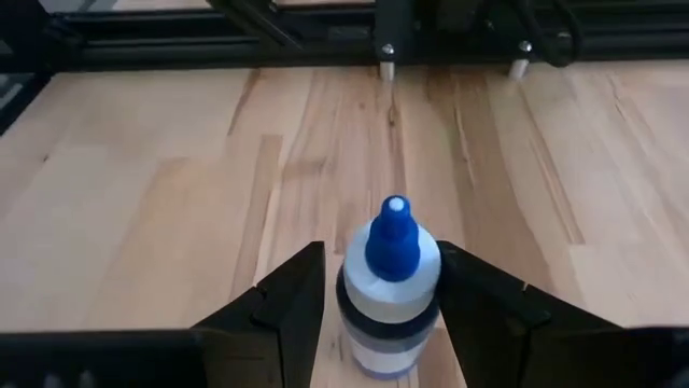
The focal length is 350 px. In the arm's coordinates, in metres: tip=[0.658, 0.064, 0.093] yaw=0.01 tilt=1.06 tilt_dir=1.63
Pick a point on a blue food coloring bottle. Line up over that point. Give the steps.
Blue food coloring bottle: pixel (391, 291)
Going straight down, the gripper lands at: (383, 253)
Offset right in the image ≈ 0.002 m
Offset up in the image ≈ -0.015 m
Image right, in the arm's axes = (cos(yaw), sin(yaw)) = (cos(0.01), sin(0.01)) = (1.000, 0.010)
Image up, in the arm's axes = (-sin(yaw), cos(yaw)) = (-0.010, 1.000)
Move = offset right * image right + offset up * image up = 0.002 * (1.000, 0.010) + (-0.015) * (-0.010, 1.000) = (0.002, -0.015) m
New position = tip + move = (0.658, 0.064) + (0.002, -0.015) = (0.660, 0.049) m
Length of the move = sqrt(0.002^2 + (-0.015)^2) = 0.015 m
Lined up already (within 0.02 m)? 0.015 < 0.02, so yes
